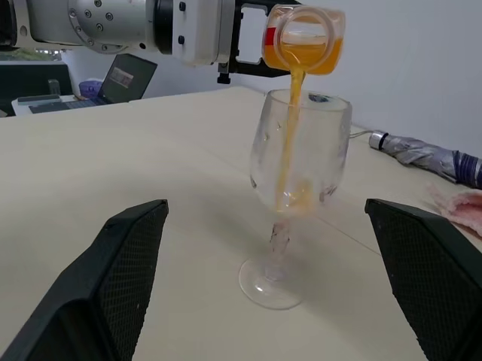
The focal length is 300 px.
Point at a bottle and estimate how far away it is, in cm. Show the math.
Pixel: (303, 34)
Edge pixels: (264, 33), (342, 44)
Apparent size = sqrt((342 - 264)^2 + (44 - 33)^2) = 79 px
Real size ≈ 5.2 cm
Distance from the camera = focal length * real size / apparent size = 300 * 5.2 / 79 = 19.7 cm
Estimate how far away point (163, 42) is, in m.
0.239
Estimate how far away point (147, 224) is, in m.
0.083
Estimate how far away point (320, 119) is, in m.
0.183
